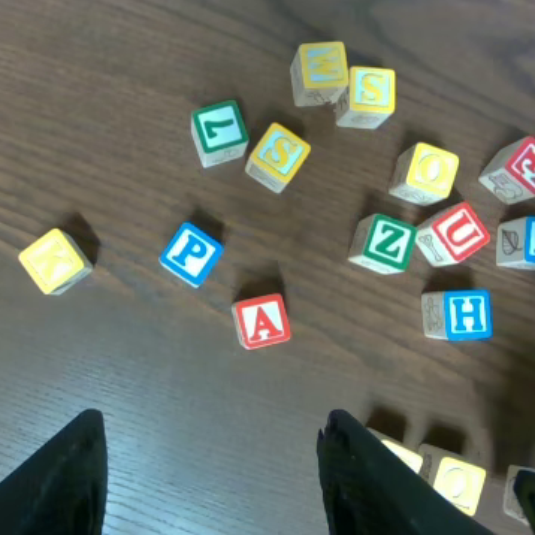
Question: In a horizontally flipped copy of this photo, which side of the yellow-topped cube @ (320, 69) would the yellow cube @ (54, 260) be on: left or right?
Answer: right

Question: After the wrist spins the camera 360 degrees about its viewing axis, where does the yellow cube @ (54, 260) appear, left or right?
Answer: left

